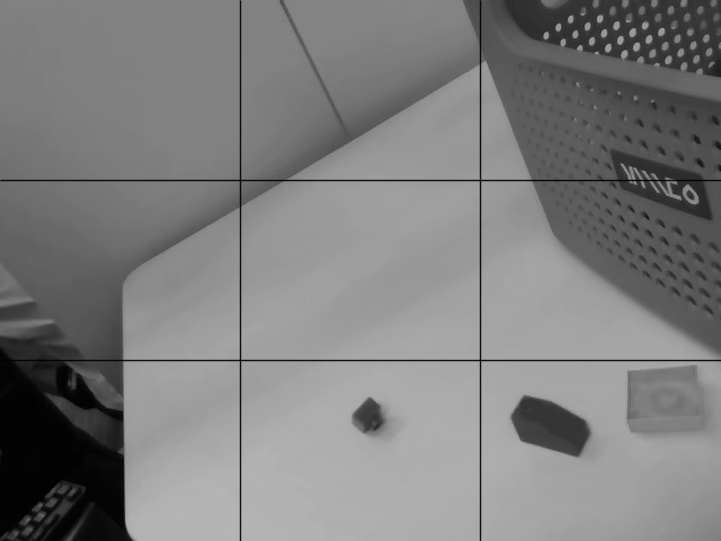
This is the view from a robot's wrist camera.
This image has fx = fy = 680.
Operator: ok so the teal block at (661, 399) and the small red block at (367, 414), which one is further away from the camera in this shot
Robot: small red block
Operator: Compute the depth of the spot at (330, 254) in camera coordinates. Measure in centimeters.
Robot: 57.7
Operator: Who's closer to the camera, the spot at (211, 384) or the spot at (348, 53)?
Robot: spot at (211, 384)
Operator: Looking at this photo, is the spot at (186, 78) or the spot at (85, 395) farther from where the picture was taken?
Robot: spot at (85, 395)
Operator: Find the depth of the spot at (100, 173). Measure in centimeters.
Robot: 71.9
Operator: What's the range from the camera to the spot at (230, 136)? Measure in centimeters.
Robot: 75.2
